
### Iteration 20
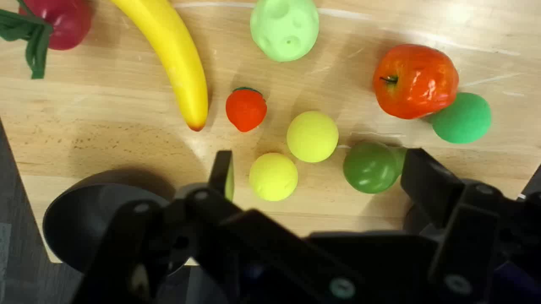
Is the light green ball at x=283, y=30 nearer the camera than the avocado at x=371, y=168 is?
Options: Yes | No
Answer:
Yes

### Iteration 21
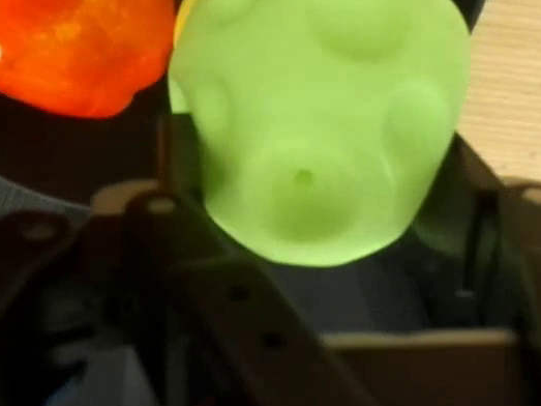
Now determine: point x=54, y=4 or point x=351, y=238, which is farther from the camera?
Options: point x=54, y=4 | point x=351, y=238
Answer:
point x=54, y=4
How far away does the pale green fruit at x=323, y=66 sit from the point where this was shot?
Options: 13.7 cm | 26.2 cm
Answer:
13.7 cm
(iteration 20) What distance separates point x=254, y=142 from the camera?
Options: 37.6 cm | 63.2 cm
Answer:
37.6 cm
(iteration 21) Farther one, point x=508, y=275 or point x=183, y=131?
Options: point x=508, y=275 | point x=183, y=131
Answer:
point x=183, y=131
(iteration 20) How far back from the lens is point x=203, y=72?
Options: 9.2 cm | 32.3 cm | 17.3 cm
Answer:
32.3 cm
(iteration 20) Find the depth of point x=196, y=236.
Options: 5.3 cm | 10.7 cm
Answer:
10.7 cm
